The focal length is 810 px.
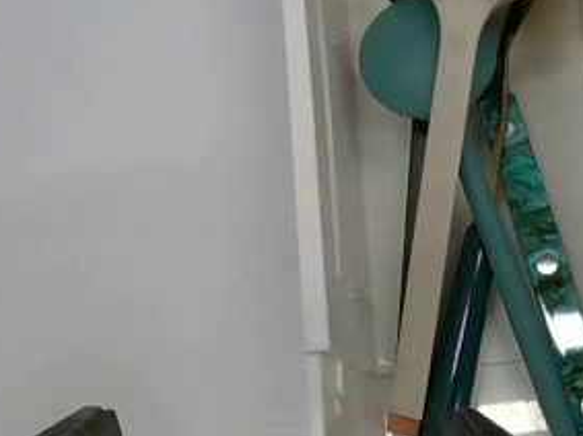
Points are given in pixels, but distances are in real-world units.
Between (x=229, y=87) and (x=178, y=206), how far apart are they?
0.166ft

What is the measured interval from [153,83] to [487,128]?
141mm

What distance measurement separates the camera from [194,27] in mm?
335

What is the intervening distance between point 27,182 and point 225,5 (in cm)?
10.7

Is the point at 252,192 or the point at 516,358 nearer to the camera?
the point at 516,358

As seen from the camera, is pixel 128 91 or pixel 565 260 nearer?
pixel 565 260

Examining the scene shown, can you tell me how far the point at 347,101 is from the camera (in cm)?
27.9

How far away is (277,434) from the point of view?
270 millimetres

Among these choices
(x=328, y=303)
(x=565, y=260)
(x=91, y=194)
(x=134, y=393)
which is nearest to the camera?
(x=328, y=303)

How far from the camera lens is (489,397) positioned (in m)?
0.248

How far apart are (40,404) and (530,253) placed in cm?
18.9

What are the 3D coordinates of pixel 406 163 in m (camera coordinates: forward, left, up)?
(0.282, -0.040, 0.018)

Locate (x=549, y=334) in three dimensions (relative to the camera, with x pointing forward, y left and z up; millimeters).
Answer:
(238, -77, -35)

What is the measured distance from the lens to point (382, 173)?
0.926ft

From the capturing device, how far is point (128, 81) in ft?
1.106

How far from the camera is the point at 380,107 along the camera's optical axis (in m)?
0.291

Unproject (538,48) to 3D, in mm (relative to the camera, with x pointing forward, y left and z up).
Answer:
(278, -83, 56)

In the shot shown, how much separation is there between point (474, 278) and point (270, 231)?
8.2 cm

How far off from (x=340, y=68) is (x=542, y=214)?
0.083 meters

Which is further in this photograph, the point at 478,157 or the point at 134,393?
the point at 134,393

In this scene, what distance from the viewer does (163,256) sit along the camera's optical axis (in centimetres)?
30.6

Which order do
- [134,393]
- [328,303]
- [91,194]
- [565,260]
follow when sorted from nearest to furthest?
[328,303]
[565,260]
[134,393]
[91,194]

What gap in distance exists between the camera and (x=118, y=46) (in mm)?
344
